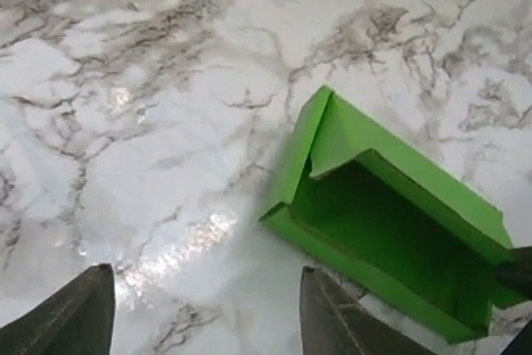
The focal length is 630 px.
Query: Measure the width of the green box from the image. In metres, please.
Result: ~0.068 m
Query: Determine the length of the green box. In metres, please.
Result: ~0.130 m
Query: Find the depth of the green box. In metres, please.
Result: ~0.333 m
